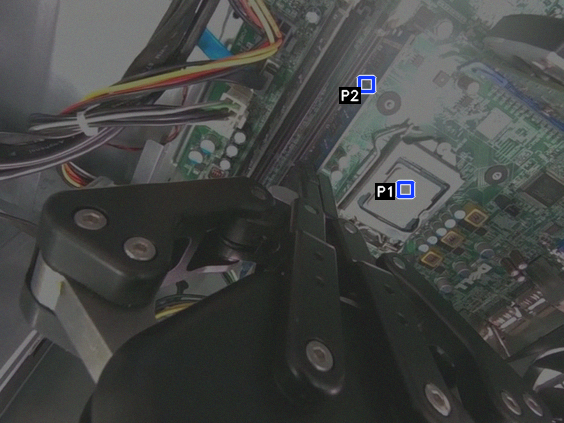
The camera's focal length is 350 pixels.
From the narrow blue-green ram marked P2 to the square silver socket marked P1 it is 63 mm.
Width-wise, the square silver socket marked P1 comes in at 58 mm.
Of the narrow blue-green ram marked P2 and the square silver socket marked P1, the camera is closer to the narrow blue-green ram.
